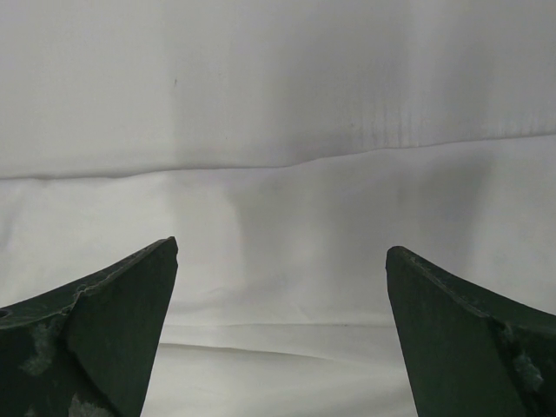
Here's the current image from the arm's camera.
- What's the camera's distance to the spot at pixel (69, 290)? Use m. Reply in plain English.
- The spot at pixel (69, 290) lies at roughly 0.094 m from the camera.
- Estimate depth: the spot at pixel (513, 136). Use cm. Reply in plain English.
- The spot at pixel (513, 136) sits 14.7 cm from the camera.
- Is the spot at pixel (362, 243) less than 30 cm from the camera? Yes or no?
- yes
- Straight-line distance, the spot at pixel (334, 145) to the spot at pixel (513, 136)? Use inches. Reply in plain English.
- The 3D distance between the spot at pixel (334, 145) and the spot at pixel (513, 136) comes to 2.9 in.
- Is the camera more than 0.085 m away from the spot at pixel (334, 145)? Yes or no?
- yes
